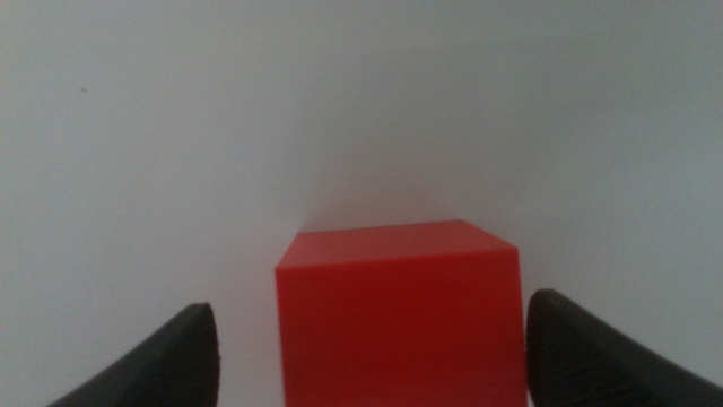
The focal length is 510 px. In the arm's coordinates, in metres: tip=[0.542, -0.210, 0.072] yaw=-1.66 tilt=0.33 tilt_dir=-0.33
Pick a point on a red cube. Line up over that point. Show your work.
Red cube: at (400, 297)
Where the gripper would land: (378, 337)
Gap right in the image: about 0.005 m
Gap up in the image: about 0.010 m
Image right, in the arm's axes = (cos(yaw), sin(yaw)) = (cos(-1.66), sin(-1.66)) = (-0.089, -0.996)
Image up, in the arm's axes = (-sin(yaw), cos(yaw)) = (0.996, -0.089)
Move = gap right * image right + gap up * image up = 0.005 * (-0.089, -0.996) + 0.010 * (0.996, -0.089) = (0.010, -0.006) m
Target = tip + move = (0.542, -0.210) + (0.010, -0.006) = (0.552, -0.216) m
Distance to move = sqrt(0.010^2 + (-0.006)^2) = 0.012 m
Lined up already (within 0.02 m)? 0.012 < 0.02, so yes
